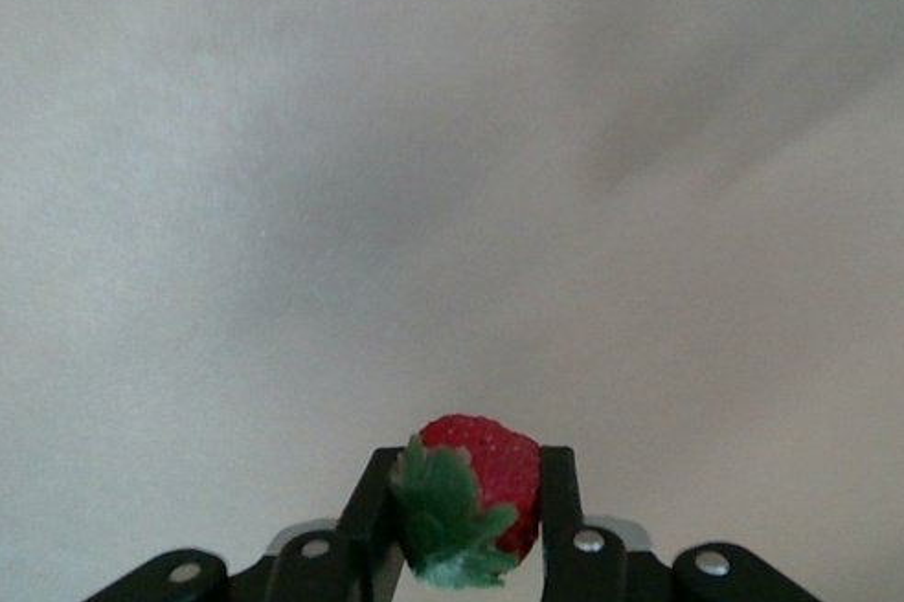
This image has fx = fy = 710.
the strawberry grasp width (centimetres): 3
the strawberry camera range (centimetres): 13
